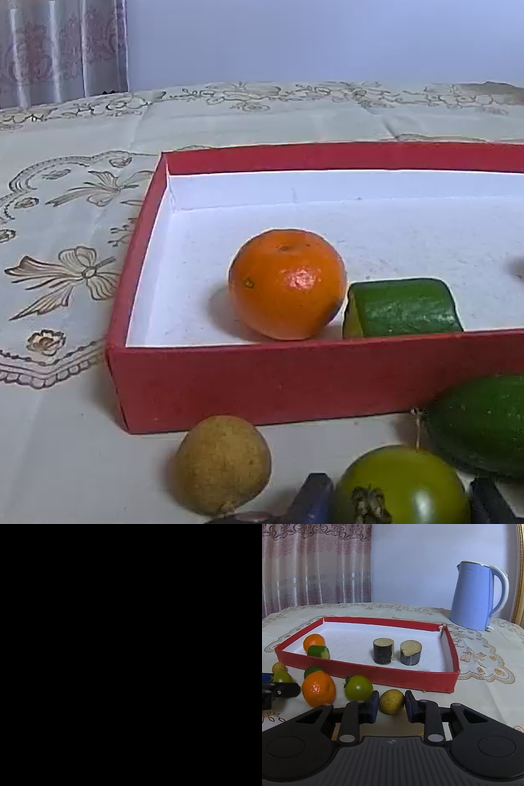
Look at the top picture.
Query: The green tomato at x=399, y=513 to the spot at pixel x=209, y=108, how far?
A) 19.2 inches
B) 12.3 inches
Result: A) 19.2 inches
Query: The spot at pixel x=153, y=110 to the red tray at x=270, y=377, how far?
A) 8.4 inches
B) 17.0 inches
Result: B) 17.0 inches
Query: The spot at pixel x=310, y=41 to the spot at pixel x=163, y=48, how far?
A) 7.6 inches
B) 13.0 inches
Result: B) 13.0 inches
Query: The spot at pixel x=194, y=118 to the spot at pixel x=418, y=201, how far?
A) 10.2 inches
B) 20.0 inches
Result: A) 10.2 inches
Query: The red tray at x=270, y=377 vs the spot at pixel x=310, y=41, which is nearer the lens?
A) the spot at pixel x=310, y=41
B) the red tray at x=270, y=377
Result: B) the red tray at x=270, y=377
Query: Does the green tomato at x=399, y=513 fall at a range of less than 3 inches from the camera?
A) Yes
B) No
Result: B) No
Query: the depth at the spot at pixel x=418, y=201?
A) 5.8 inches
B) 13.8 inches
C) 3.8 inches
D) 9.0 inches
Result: B) 13.8 inches
